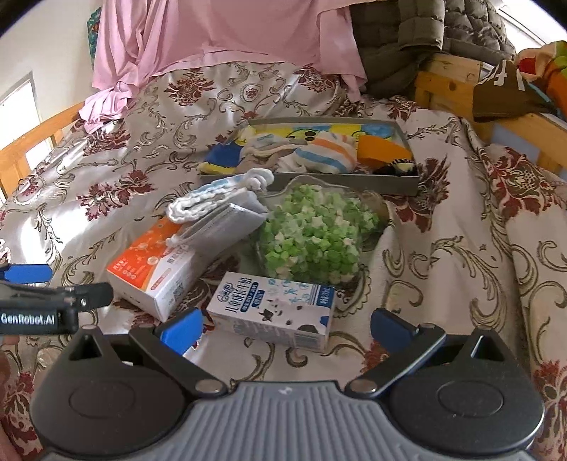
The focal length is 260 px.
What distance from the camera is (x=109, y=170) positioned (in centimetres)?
45.2

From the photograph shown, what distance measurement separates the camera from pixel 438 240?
0.781 ft

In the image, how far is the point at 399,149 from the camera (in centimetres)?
36.3

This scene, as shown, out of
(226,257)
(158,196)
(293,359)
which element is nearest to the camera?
(293,359)

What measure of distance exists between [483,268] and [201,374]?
27.7cm

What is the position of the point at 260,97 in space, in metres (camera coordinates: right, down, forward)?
(-0.067, -0.382, 0.596)

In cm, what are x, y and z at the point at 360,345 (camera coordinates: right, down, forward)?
(6.5, 8.8, 21.6)

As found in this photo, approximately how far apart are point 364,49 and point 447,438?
887 millimetres

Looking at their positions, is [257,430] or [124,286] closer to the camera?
[257,430]

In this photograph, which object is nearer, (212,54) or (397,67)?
(397,67)

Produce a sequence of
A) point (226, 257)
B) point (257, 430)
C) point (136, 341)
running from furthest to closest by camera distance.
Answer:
1. point (226, 257)
2. point (136, 341)
3. point (257, 430)

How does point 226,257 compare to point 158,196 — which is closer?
point 226,257

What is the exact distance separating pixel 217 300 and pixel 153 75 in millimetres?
868

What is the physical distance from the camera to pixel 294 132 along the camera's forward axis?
0.56 m

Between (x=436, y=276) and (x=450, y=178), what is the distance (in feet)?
0.51

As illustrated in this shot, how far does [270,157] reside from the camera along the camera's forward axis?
39.4 centimetres

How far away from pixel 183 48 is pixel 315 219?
995mm

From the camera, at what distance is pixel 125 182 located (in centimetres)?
44.5

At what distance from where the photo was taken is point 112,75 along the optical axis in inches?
30.67

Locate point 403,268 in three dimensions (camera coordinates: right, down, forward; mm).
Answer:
(130, 25, 272)

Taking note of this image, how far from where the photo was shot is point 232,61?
25.63 inches

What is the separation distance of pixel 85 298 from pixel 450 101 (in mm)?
725

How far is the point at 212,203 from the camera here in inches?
10.53
